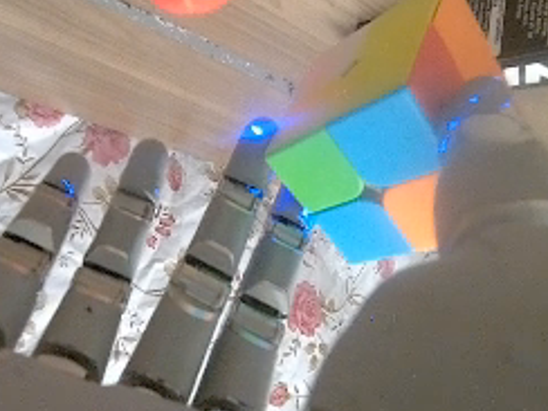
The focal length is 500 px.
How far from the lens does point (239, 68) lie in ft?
1.464

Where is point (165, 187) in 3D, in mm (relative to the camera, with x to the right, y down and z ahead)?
(-149, -21, 667)

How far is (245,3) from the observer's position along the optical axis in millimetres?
357

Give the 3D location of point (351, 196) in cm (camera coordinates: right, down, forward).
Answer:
(2.1, -0.2, 14.9)

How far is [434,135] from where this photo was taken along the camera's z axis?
0.130 meters

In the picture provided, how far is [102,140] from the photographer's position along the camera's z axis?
619 mm

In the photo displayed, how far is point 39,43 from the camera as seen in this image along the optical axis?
0.427m

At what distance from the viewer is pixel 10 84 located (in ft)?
1.687

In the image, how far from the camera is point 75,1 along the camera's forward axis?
0.364 metres

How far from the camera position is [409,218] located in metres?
0.150

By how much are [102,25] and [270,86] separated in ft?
0.505

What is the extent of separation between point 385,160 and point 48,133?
0.535 meters

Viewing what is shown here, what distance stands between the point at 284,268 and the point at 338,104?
43 millimetres

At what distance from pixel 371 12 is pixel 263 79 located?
5.09 inches

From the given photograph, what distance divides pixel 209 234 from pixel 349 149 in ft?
0.137

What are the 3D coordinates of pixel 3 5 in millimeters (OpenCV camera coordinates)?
(-207, -140, 372)

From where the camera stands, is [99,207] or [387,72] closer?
[387,72]

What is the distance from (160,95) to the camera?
0.512 meters

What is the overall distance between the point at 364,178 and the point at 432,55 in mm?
31
